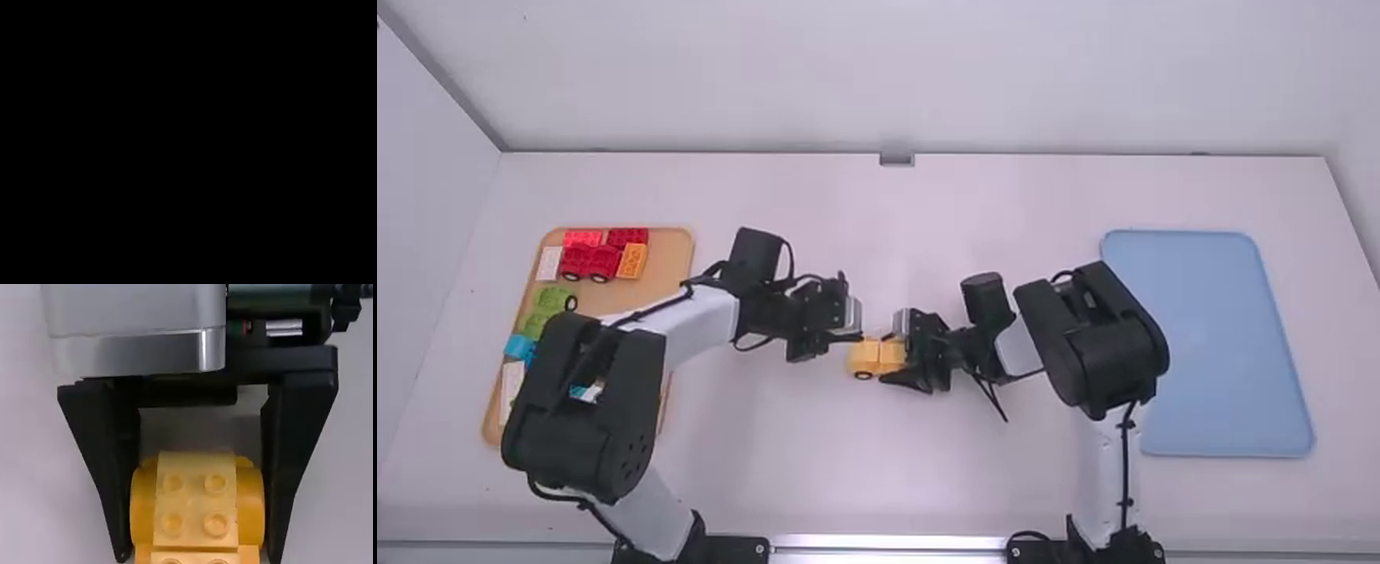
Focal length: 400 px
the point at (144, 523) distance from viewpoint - 15.8 centimeters
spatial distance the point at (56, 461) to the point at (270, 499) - 11.4 centimeters
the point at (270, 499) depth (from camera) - 16.0 centimeters
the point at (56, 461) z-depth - 20.9 centimeters
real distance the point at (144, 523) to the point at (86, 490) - 5.4 centimeters
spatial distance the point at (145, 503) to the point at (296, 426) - 6.5 centimeters
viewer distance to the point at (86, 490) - 19.9 centimeters
